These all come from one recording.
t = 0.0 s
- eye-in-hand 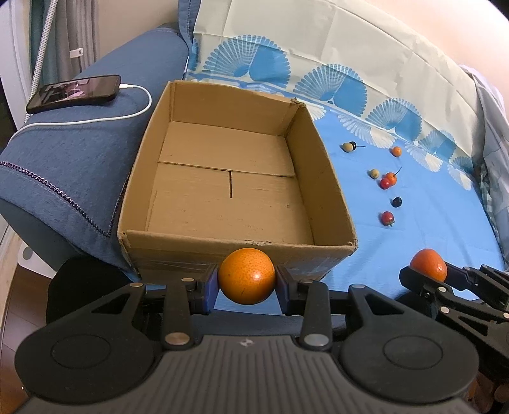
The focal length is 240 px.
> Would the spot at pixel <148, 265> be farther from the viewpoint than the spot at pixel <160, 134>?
No
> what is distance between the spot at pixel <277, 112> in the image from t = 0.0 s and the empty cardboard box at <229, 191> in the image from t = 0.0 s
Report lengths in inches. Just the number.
8.3
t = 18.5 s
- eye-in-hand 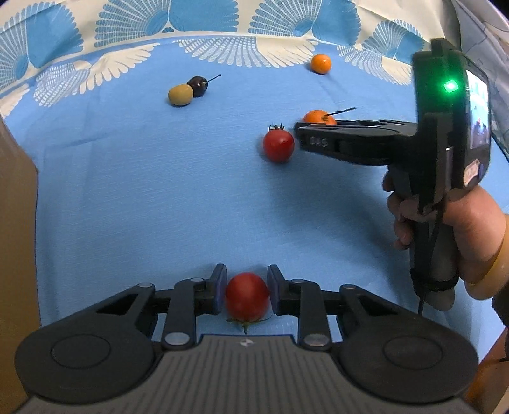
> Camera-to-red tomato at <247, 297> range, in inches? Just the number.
5.2
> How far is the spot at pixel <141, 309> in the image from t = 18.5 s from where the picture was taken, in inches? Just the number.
2.9
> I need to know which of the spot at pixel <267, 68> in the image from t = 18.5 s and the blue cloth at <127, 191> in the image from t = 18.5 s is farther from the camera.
spot at pixel <267, 68> in the image from t = 18.5 s
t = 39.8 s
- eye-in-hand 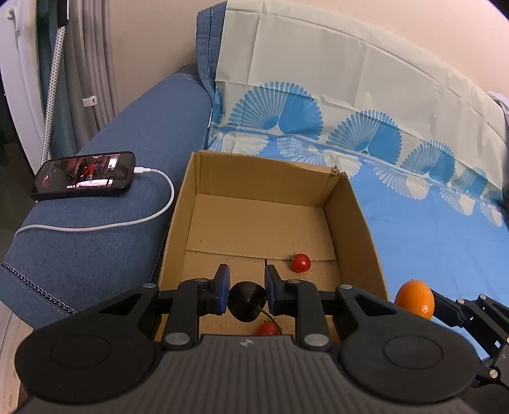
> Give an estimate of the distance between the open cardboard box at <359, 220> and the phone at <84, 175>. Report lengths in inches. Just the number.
16.4
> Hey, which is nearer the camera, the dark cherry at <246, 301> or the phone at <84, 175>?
dark cherry
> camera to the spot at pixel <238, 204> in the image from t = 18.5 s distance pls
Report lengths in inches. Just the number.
7.9
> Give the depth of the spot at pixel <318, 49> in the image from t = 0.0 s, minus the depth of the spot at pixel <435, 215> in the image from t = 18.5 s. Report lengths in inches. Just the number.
18.7
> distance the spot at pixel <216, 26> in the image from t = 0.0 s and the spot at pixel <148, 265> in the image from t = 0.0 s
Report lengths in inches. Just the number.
26.7
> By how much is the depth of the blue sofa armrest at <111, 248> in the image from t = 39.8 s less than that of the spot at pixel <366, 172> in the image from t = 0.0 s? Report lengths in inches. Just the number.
13.5
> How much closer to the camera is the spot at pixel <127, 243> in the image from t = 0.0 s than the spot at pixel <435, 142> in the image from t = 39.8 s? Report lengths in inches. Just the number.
15.4
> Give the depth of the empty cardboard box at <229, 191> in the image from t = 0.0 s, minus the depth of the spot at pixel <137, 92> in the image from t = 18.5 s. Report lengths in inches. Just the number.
5.9
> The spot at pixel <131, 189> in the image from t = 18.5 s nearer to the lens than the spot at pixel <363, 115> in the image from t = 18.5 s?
Yes
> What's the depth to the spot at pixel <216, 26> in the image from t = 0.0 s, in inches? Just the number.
21.2
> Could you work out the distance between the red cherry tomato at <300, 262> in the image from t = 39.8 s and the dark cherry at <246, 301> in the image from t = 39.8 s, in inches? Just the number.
10.2
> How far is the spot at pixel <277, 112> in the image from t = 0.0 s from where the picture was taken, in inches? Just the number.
18.6
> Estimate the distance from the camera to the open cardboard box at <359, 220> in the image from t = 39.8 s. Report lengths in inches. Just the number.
14.0
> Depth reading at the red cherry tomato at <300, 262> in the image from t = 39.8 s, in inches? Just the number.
14.6
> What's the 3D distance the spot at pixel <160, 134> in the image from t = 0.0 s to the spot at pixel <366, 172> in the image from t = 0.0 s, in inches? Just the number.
20.4
